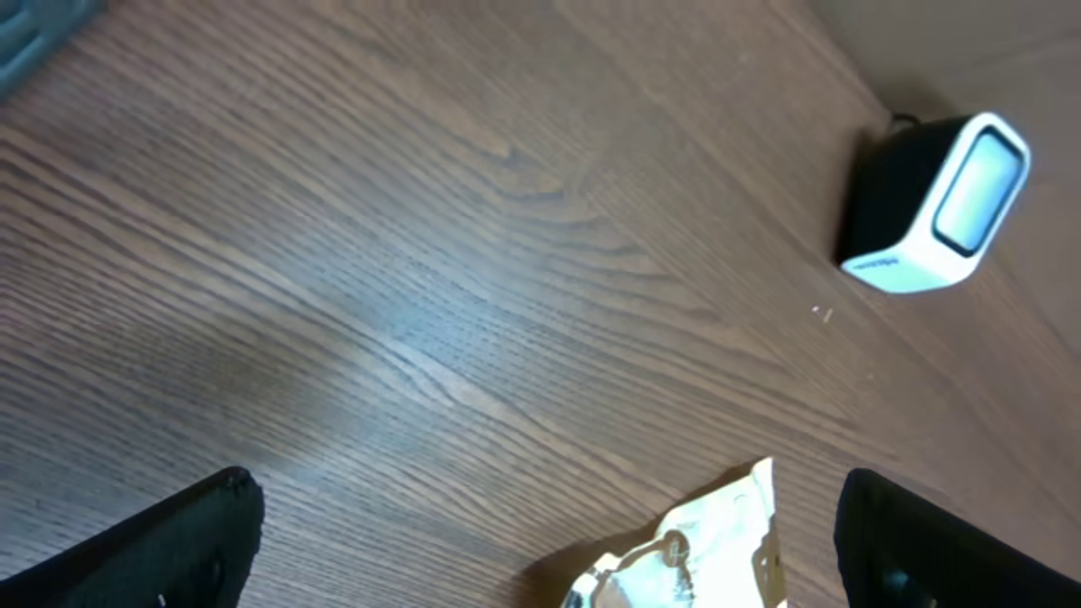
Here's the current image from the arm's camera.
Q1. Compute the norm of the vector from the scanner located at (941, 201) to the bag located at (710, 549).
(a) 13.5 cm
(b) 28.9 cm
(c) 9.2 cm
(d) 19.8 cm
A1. b

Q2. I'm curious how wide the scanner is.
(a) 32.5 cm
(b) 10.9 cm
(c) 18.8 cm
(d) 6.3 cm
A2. b

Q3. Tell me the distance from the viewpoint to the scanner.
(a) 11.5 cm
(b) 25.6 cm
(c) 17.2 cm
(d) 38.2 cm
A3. d

